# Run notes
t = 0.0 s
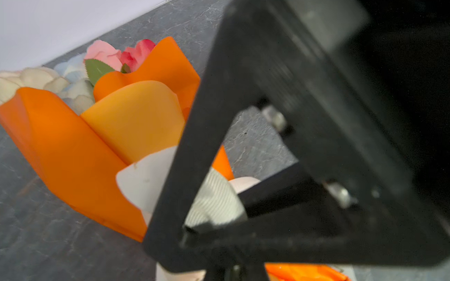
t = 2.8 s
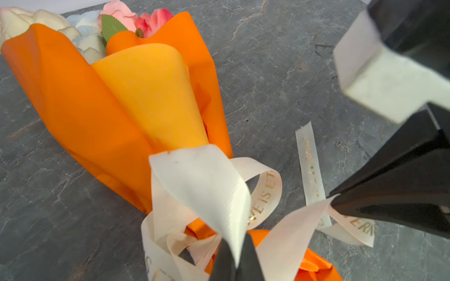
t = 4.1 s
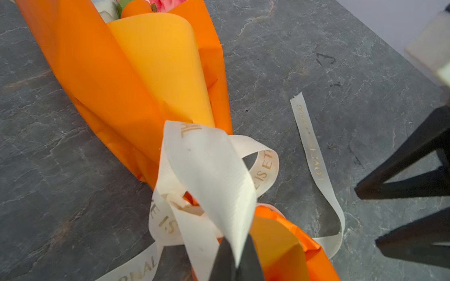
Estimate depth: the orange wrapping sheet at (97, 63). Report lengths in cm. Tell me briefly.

18.8 cm, roughly.

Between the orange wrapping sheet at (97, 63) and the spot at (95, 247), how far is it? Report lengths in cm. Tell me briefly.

Straight line: 14.4 cm.

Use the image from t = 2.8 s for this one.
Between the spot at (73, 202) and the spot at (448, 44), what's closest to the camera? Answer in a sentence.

The closer one is the spot at (448, 44).

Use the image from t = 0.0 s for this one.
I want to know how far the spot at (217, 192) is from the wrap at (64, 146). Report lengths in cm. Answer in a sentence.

I get 18.3 cm.

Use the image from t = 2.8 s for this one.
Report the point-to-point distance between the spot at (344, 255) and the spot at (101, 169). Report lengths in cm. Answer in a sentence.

I'd say 24.6 cm.

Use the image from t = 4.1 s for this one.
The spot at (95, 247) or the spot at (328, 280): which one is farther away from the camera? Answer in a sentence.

The spot at (95, 247) is further.

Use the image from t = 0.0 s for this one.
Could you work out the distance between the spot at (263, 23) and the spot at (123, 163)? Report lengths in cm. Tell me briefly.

Straight line: 19.6 cm.

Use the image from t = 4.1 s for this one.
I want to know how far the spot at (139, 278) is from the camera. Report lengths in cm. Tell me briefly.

Looks like 20.5 cm.

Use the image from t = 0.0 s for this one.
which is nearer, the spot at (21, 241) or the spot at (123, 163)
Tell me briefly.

The spot at (123, 163), I think.

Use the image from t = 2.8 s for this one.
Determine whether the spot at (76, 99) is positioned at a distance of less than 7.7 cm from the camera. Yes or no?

No

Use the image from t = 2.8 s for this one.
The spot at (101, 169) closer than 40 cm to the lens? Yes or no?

Yes

